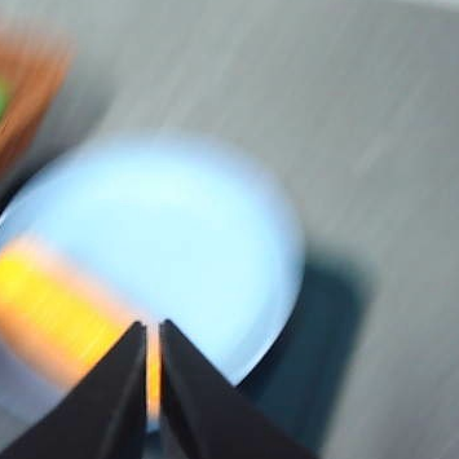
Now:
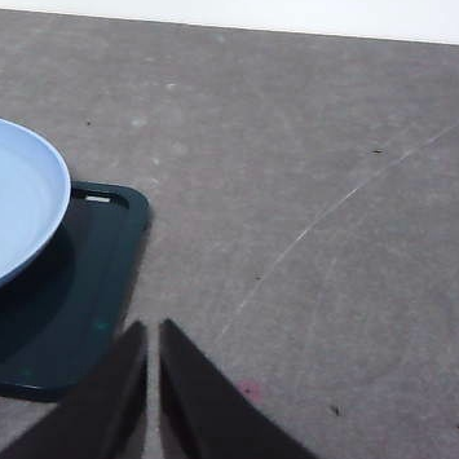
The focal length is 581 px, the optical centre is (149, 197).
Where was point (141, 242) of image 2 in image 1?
[360, 332]
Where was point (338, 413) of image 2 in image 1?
out of view
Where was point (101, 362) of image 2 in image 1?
on the gripper
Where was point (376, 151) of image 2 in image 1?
out of view
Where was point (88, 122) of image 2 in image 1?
[317, 150]
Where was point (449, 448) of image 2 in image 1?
out of view
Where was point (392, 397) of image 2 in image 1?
out of view
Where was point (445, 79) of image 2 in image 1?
out of view
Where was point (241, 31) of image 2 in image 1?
out of view
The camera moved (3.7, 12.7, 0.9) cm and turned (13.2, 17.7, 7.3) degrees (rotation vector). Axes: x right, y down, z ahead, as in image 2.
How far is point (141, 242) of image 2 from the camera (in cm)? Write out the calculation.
In image 1: (360, 332)
Lens distortion: small
Corrected for the turn = (360, 332) rotated by (-13.2, -17.7, -7.3) degrees = (204, 452)
Disparity in y = 452 - 242 = 210 px
Pixels from centre = 452 - 197 = 255 px
Depth = (focal length * move down - pixels from centre * move ahead) / disparity = (581 * 12.7 - 255 * 0.9) / 210 = (7378.7 - 229.5) / 210 = 7149.2 / 210 = 34.0 cm
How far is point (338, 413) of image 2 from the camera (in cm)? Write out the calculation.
In image 1: out of view, so can't triangulate
Estimated depth ~ 25.0 cm
